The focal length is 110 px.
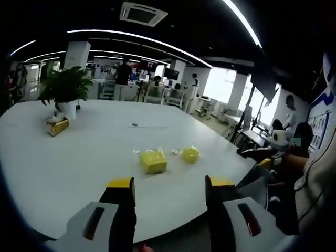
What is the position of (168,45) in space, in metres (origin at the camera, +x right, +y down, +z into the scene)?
(-0.103, -3.286, 3.700)

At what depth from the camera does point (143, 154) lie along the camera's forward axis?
40.4cm

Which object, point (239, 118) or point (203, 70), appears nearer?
point (239, 118)

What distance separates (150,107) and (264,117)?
4471 millimetres

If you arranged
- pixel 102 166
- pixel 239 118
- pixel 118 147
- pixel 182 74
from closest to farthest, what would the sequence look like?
pixel 102 166 → pixel 118 147 → pixel 239 118 → pixel 182 74

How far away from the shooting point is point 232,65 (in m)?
3.820

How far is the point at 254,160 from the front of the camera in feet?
2.097

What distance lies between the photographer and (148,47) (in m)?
4.553

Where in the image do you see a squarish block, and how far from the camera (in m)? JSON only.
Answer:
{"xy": [154, 160], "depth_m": 0.382}

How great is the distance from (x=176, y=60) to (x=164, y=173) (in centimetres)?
710.2

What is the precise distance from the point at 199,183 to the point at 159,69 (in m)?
7.818

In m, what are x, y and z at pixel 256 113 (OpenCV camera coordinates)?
(3.621, -0.522, 3.616)

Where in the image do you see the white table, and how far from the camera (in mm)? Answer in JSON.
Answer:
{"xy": [78, 157], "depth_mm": 300}

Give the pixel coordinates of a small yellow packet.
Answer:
(58, 126)

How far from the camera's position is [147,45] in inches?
176.16

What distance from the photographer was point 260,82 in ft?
2.135

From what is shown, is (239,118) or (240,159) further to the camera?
(239,118)

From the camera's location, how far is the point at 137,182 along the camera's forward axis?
31.7 centimetres

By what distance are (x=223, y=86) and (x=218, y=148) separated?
17.325ft

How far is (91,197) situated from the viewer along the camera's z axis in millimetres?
200

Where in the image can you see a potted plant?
(66,87)
